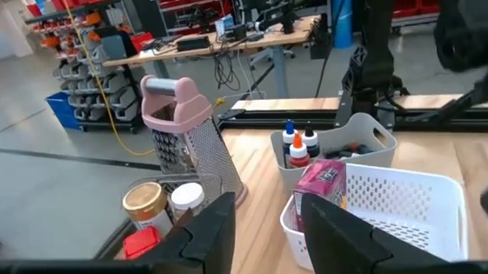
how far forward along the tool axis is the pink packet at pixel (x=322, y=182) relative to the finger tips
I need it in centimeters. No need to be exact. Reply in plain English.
The axial distance from the jaws to the pink packet at pixel (x=322, y=182) is 20 cm.
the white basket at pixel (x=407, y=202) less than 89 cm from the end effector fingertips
yes
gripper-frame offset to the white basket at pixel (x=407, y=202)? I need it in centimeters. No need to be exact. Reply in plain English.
The fingertips will meet the white basket at pixel (x=407, y=202) after a gripper-frame move of 22 cm to the right, 14 cm down and 26 cm forward.
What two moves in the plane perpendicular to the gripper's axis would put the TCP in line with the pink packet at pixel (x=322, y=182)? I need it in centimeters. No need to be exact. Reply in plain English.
The alignment correction needed for the pink packet at pixel (x=322, y=182) in the end effector's frame is 8 cm to the right and 8 cm down.
